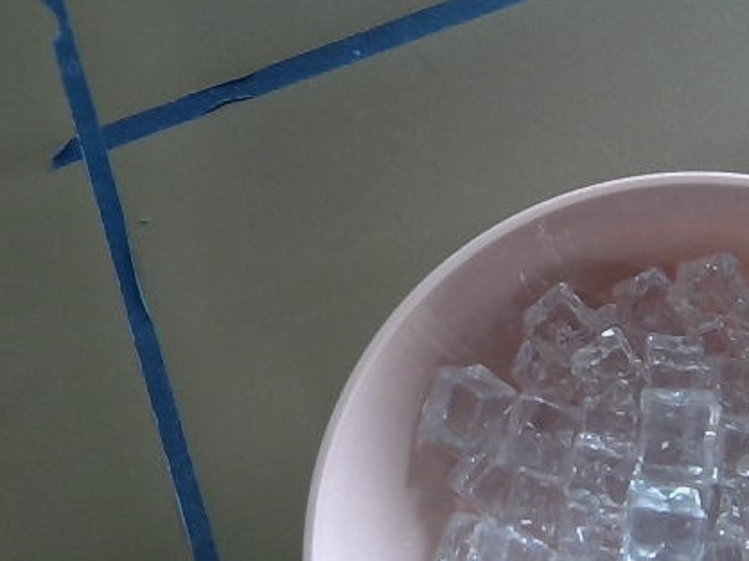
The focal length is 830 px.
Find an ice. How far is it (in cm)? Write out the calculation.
Location: (464, 407)
Opposite edges: (449, 449), (482, 368)
Size in the image = √((482 - 449)² + (449 - 368)²) = 87 px
Physical size ≈ 2.9 cm
Depth = focal length × physical size / size in the image = 830 × 2.9 / 87 = 27.7 cm
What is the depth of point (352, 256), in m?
0.324
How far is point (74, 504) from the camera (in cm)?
33.3
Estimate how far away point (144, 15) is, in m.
0.336
